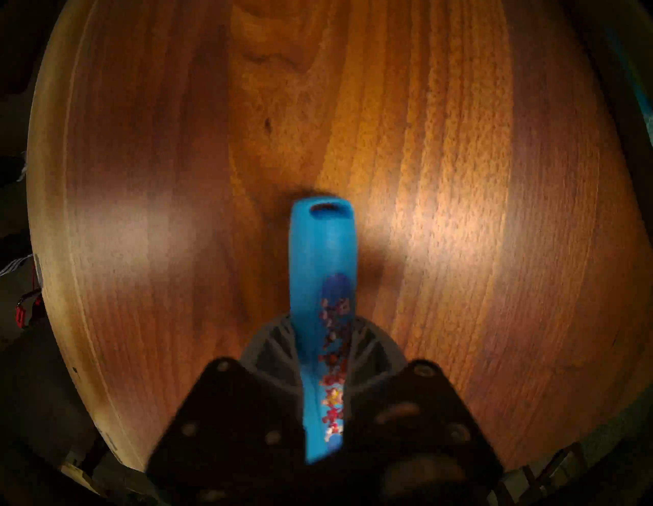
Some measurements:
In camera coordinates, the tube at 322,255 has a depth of 84 millimeters.
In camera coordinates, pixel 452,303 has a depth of 119 millimeters.
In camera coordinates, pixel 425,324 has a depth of 122 millimeters.
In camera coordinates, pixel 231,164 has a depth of 103 millimeters.
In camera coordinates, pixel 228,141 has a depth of 101 millimeters.
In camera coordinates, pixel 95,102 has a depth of 94 millimeters.
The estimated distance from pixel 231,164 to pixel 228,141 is 10 millimeters.
